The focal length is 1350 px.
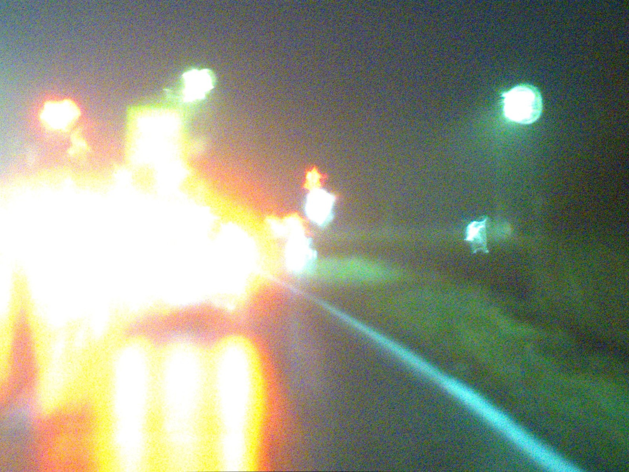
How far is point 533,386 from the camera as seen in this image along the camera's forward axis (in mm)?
11701

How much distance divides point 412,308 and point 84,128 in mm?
48290

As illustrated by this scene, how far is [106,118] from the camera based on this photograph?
6708cm

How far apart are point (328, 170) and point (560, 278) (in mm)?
49544

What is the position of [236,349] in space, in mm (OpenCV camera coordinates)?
(-965, 1394, 16630)

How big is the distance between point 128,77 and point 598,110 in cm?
4786

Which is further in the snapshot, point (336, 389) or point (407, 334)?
point (407, 334)

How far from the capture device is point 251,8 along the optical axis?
2649 inches

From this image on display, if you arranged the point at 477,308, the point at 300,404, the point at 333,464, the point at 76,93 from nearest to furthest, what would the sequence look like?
1. the point at 333,464
2. the point at 300,404
3. the point at 477,308
4. the point at 76,93

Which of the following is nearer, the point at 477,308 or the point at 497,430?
the point at 497,430

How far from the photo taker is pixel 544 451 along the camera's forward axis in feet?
27.8

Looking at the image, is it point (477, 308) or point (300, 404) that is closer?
point (300, 404)

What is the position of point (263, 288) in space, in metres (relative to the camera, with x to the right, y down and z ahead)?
(-0.62, 0.65, 16.63)

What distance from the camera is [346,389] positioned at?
446 inches

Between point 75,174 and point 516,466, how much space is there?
6038 cm

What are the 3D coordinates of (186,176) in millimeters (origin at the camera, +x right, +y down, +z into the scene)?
(-6433, -2993, 67725)

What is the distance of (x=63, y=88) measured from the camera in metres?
66.5

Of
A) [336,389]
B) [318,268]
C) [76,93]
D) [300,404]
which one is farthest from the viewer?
[76,93]

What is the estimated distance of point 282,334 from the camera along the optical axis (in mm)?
16444

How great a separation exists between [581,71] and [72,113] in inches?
1839

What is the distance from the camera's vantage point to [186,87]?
67.6m

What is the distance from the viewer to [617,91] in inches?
824

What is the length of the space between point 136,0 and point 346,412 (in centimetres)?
5879
